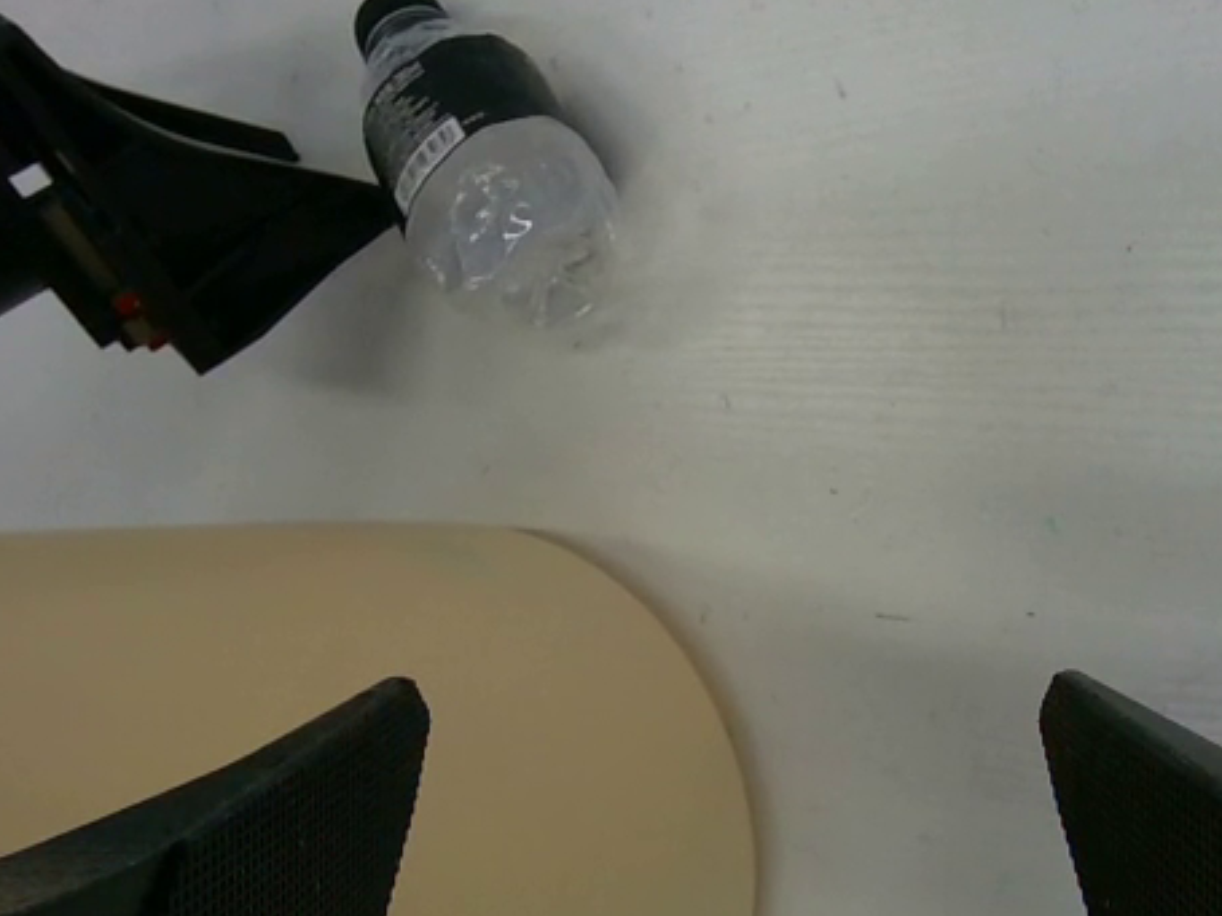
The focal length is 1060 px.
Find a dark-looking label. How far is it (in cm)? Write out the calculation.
Location: (468, 84)
Edges: (372, 160), (530, 59)
Size in the image = √((530 − 372)² + (160 − 59)²) = 188 px
Real size ≈ 5.5 cm
Distance from the camera = focal length × real size ÷ size in the image = 1060 × 5.5 ÷ 188 = 31.0 cm
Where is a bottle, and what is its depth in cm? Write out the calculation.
Location: (503, 200)
Edges: (399, 206), (557, 100)
Size in the image = √((557 − 399)² + (206 − 100)²) = 190 px
Real size ≈ 5.4 cm
Distance from the camera = focal length × real size ÷ size in the image = 1060 × 5.4 ÷ 190 = 30.1 cm
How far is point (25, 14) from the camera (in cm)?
50.4
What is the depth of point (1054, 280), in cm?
26.7
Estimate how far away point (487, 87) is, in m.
0.290
